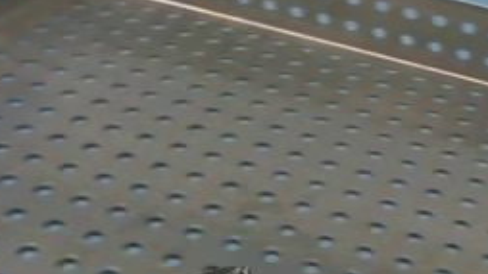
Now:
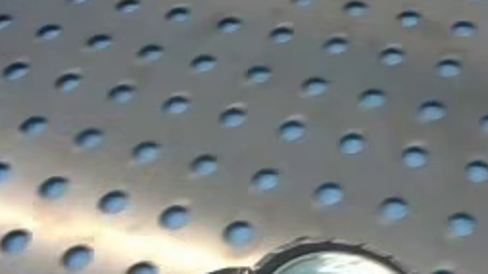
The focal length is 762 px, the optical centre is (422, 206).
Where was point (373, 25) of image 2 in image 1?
[261, 233]
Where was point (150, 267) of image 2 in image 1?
out of view
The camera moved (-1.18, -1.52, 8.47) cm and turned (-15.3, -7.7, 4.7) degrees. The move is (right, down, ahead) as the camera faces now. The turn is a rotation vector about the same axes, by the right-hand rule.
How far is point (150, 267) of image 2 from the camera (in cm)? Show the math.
In image 1: out of view, so can't triangulate
Estimated depth ≈ 17.4 cm
